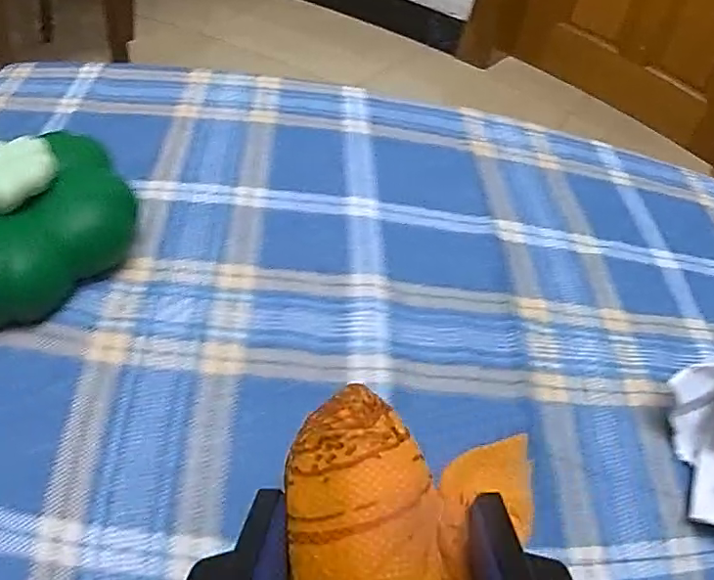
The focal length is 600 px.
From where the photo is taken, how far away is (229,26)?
1718mm

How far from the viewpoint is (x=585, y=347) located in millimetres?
218

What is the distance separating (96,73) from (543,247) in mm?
258

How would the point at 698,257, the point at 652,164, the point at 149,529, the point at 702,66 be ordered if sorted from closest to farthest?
the point at 149,529, the point at 698,257, the point at 652,164, the point at 702,66

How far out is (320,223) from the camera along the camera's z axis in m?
0.241

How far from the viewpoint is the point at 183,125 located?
278mm

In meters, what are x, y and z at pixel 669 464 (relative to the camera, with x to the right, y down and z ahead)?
(0.111, 0.060, 0.186)

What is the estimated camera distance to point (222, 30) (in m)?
1.689

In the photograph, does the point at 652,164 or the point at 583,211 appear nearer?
the point at 583,211

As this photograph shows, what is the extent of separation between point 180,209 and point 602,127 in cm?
169.7

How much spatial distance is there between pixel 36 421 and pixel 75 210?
0.073 meters

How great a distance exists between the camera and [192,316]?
7.78 inches

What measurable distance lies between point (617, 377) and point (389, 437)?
0.140m

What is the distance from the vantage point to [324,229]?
239 mm

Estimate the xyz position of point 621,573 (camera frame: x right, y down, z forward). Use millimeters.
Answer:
(80, 84, 154)

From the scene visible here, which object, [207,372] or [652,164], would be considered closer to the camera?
[207,372]

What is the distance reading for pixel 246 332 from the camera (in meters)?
0.197

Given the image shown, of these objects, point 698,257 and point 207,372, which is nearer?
point 207,372

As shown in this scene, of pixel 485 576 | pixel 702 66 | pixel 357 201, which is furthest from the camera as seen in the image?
pixel 702 66

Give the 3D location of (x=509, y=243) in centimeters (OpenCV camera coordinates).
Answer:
(6.5, -2.1, 25.4)

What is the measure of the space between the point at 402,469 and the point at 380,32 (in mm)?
1946

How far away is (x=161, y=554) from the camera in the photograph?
140 mm

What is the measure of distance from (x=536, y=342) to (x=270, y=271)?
0.101 meters
